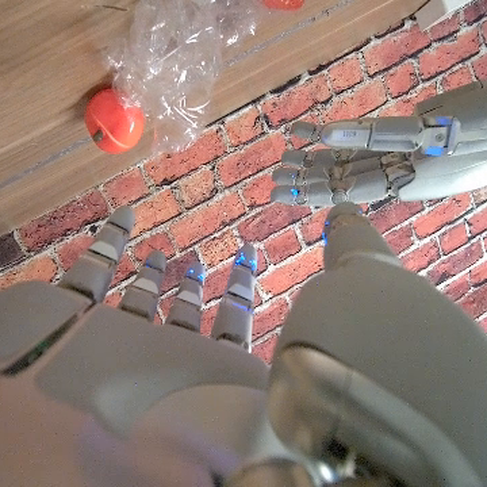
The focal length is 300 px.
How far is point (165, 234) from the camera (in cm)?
68.4
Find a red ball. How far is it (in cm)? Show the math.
Position in the image: (114, 121)
Opposite edges: (97, 144), (124, 105)
Apparent span = √((124 − 97)² + (144 − 105)²) = 47 px
True span ≈ 4.5 cm
Depth = focal length × true span ÷ apparent span = 300 × 4.5 ÷ 47 = 28.7 cm
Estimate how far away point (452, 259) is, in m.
0.834
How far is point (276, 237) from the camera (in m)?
0.728
